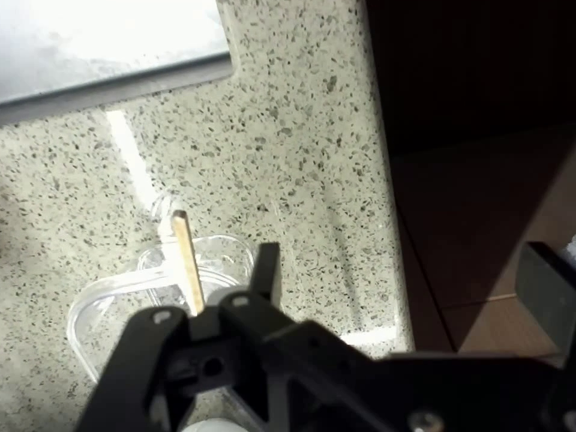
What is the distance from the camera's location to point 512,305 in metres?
0.539

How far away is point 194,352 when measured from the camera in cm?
11.1

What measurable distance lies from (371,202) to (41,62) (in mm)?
355

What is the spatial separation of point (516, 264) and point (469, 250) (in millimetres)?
75

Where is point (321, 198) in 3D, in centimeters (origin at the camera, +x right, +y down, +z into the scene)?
(2.6, -1.3, 33.4)

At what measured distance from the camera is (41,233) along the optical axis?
0.360 m

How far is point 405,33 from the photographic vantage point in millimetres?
1049

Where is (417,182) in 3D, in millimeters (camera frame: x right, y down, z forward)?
(281, -74, 936)

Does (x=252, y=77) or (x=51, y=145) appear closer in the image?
(x=252, y=77)

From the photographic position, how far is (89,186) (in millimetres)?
339

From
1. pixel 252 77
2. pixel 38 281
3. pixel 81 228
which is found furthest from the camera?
pixel 38 281

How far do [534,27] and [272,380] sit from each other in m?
1.206

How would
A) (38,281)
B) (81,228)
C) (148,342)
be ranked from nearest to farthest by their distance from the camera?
(148,342) → (81,228) → (38,281)

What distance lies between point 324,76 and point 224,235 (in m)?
0.144

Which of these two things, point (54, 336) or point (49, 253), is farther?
point (54, 336)

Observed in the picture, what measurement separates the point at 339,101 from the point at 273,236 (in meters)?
0.117

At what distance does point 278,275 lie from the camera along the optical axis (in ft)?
0.465

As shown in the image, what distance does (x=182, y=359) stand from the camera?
10.8 centimetres

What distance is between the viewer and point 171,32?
429mm

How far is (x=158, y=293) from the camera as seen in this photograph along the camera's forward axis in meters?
0.380

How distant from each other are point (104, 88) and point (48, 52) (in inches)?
3.32

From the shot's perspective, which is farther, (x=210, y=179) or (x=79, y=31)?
(x=79, y=31)

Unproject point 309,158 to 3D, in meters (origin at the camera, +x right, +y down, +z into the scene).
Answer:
(0.016, -0.042, 0.320)
